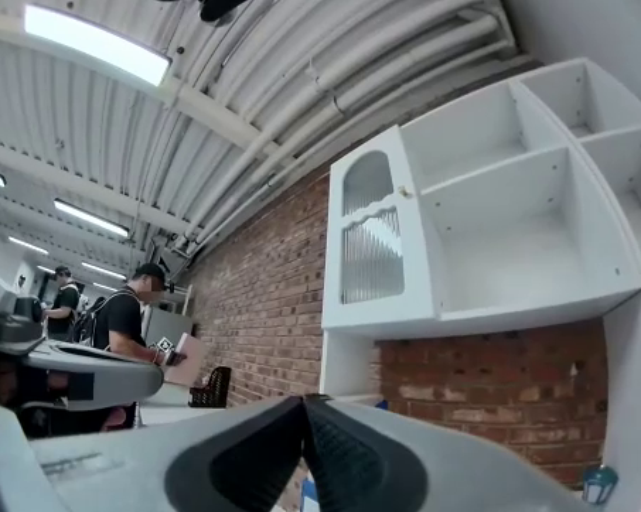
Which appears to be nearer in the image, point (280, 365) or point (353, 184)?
point (353, 184)

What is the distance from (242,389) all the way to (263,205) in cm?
161.4

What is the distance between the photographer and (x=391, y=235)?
0.534 meters

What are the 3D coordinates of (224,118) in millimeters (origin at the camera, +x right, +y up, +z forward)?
(-729, 1108, 1467)

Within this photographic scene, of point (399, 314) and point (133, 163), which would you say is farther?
point (133, 163)

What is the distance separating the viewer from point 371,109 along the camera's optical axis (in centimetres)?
118.0

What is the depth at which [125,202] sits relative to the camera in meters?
2.233

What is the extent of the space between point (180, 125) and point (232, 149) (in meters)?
0.530

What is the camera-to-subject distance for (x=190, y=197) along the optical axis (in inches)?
94.61

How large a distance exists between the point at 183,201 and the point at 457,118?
2923 mm

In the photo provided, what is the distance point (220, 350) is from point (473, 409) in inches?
69.68

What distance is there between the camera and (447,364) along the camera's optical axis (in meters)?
0.566

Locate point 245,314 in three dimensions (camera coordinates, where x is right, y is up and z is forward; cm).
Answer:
(-56.7, -43.7, 150.2)

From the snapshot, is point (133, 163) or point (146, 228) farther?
point (146, 228)

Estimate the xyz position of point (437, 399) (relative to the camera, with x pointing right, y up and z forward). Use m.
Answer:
(0.378, -0.435, 0.532)

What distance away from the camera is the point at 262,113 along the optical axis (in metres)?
1.589

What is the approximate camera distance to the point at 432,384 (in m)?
0.566

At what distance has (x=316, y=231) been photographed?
130.6cm

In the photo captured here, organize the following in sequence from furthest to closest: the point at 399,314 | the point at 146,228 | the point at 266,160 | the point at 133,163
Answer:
the point at 146,228 → the point at 133,163 → the point at 266,160 → the point at 399,314

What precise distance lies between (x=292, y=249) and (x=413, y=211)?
991 millimetres

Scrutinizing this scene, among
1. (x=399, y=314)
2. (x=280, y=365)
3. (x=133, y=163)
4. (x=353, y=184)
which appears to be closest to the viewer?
(x=399, y=314)

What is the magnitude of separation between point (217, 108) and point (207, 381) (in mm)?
2097

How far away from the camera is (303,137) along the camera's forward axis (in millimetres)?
1366
